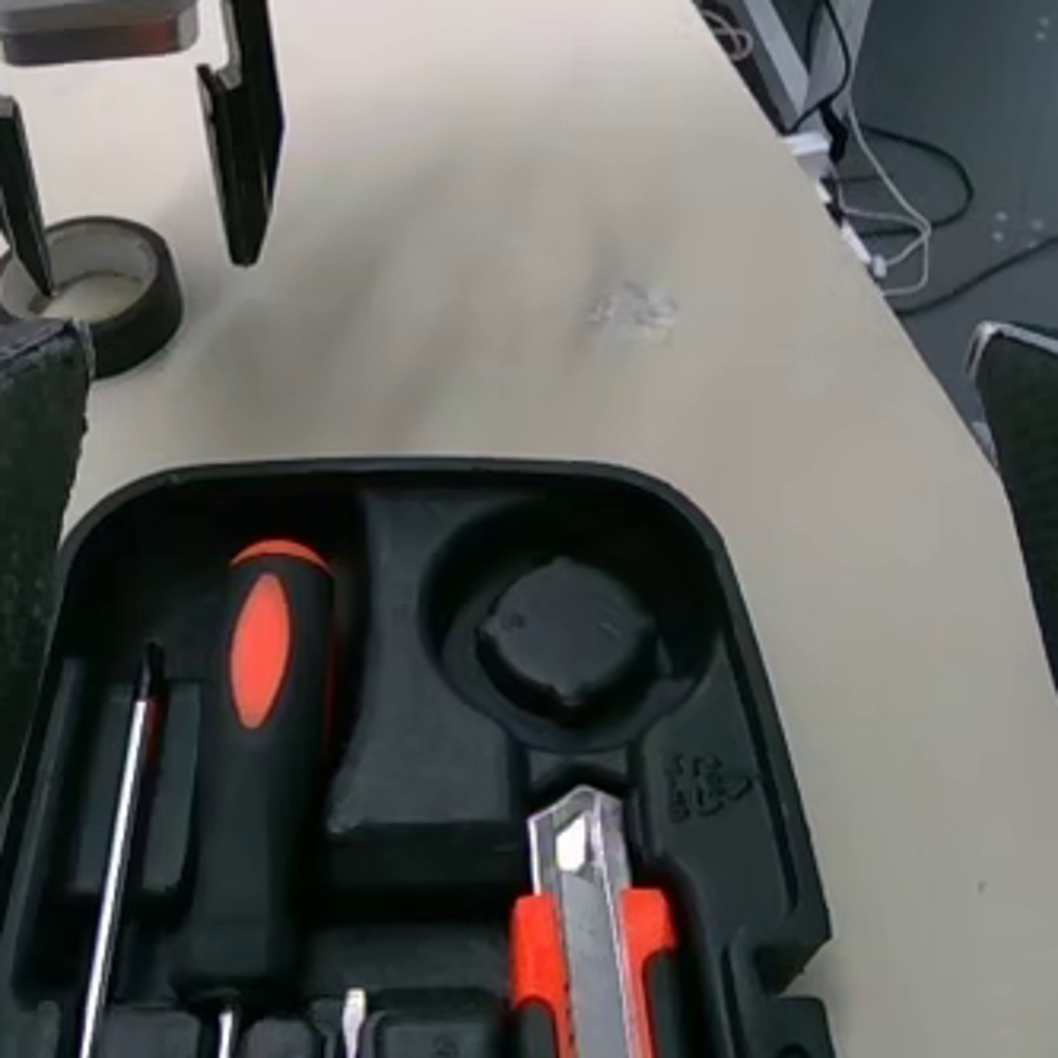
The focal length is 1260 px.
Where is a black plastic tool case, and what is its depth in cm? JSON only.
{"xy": [544, 637], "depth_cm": 26.0}
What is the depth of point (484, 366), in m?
0.365
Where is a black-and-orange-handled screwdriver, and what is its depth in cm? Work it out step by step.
Position in the image: (262, 767)
Opposite edges: (196, 812), (312, 826)
Apparent size = √((312 − 196)² + (826 − 812)²) = 117 px
Real size ≈ 2.1 cm
Depth = focal length × real size ÷ apparent size = 1260 × 2.1 ÷ 117 = 22.6 cm
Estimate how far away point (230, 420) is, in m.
0.352
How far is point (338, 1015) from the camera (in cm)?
21.1
